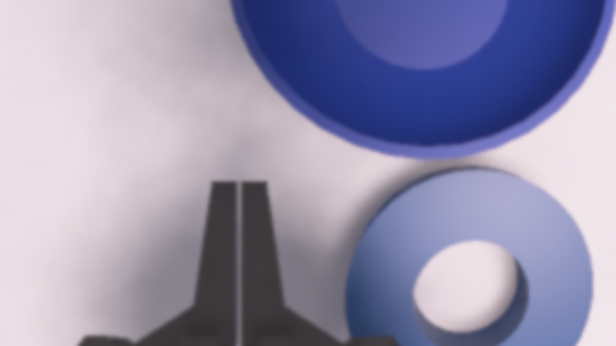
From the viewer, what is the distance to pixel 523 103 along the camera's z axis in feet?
0.470

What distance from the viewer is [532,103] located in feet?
0.461

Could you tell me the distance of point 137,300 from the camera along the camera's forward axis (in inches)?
7.58

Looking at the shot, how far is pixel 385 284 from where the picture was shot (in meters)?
0.159

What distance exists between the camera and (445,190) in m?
0.155

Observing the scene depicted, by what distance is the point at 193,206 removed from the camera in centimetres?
18.7

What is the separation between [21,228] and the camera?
0.199 m
